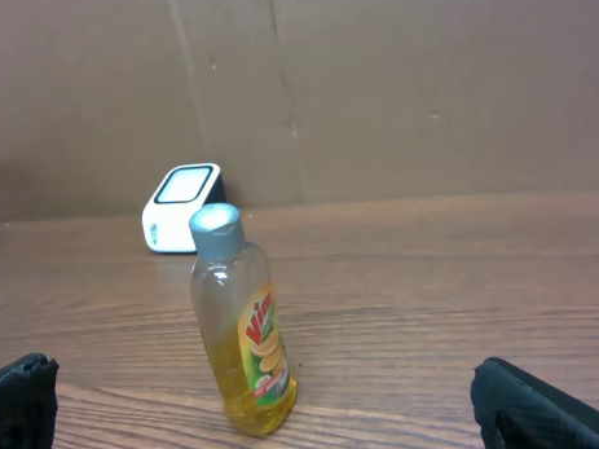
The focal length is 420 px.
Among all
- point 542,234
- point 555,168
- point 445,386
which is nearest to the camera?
point 445,386

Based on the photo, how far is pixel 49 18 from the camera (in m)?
0.610

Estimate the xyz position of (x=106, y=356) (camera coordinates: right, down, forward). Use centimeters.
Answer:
(-18.7, 12.8, 39.3)

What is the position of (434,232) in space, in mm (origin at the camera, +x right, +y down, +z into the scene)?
(161, 9, 514)

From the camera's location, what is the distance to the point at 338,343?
1.201ft

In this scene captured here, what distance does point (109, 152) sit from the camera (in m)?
0.692

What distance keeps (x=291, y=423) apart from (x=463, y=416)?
4.62 inches

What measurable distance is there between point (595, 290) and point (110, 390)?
1.416 feet

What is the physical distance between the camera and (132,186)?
2.343 ft

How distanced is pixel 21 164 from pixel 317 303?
0.656 meters

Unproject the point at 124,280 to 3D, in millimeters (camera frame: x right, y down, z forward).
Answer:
(-223, 71, 521)

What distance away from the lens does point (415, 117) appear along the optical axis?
56.4cm

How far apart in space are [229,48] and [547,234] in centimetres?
45.9

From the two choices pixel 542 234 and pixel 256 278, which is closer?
pixel 256 278

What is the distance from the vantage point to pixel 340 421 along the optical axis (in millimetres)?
296

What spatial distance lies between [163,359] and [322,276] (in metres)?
0.185

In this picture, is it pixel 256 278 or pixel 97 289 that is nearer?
pixel 256 278

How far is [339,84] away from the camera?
0.565m

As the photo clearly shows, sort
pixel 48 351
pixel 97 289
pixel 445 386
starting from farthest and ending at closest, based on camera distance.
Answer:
1. pixel 97 289
2. pixel 48 351
3. pixel 445 386

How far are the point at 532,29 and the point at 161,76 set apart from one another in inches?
19.24

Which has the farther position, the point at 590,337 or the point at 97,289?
the point at 97,289

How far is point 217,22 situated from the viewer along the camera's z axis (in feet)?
1.841

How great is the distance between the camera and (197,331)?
16.08 inches
